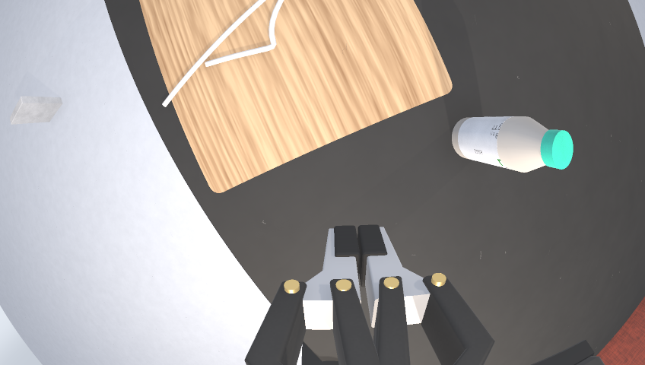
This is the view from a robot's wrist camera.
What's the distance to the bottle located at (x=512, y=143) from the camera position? 18.5 centimetres
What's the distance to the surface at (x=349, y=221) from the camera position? 30.7 centimetres
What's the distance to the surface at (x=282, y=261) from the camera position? 31.5 centimetres
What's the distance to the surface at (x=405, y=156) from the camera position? 29.4 centimetres
